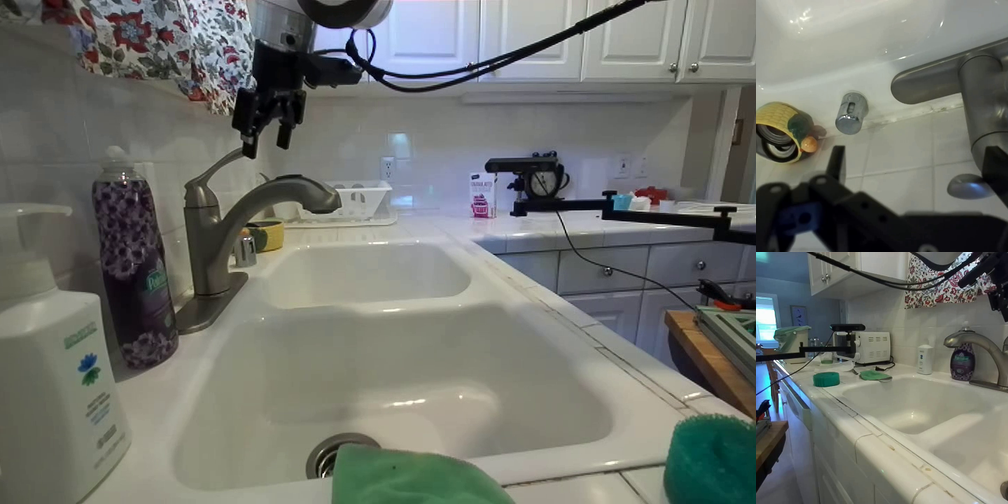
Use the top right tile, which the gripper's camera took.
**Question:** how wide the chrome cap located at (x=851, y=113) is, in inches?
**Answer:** approx. 1.7 inches

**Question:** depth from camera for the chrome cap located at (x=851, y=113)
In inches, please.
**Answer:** approx. 15.3 inches

